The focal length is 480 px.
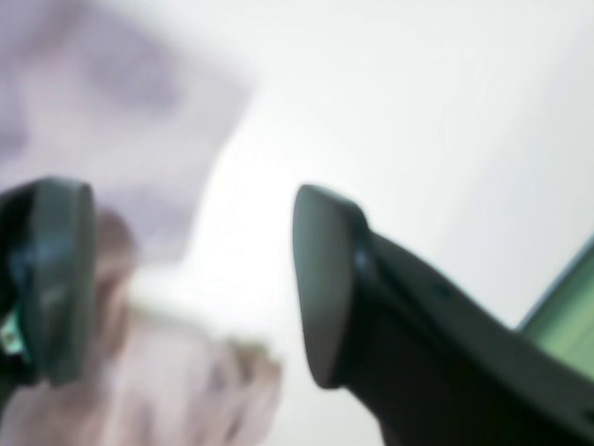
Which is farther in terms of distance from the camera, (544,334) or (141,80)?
(544,334)

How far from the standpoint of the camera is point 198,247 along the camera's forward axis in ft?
0.523

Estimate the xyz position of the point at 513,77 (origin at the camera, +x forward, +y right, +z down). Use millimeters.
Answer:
(203, 77, -53)

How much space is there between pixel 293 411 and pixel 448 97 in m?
0.142

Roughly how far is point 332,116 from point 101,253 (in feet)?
0.286

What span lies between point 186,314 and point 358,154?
0.271 ft

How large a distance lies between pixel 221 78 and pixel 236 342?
9.7cm

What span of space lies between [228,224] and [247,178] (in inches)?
0.66

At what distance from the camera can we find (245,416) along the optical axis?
0.194 m

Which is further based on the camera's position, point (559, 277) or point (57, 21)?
point (559, 277)

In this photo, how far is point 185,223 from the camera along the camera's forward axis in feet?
0.503

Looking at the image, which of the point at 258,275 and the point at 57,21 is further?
the point at 258,275

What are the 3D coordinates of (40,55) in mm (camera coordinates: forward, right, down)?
(113, -64, -42)

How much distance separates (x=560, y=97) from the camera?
22.1 cm

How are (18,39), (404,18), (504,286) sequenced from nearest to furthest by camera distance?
(18,39)
(404,18)
(504,286)

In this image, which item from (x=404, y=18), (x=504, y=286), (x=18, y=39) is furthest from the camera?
(x=504, y=286)

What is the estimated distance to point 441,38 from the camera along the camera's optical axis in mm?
178

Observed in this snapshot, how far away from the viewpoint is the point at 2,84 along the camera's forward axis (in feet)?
0.363

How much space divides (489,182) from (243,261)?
111 mm

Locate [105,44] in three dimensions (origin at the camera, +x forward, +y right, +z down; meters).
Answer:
(0.121, -0.050, -0.047)

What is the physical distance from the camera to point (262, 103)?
15.2cm

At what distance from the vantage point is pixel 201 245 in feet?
0.524

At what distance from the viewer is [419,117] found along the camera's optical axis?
187 millimetres
